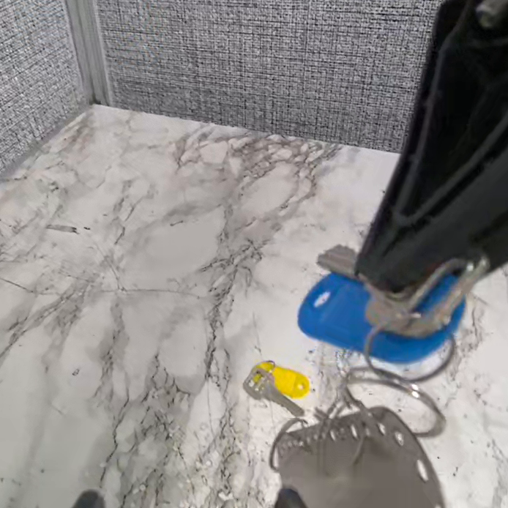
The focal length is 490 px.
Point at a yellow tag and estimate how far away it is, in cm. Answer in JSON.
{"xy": [291, 384], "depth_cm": 41.9}
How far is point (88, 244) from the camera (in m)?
0.575
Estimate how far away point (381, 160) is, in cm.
65.6
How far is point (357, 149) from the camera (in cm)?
67.8
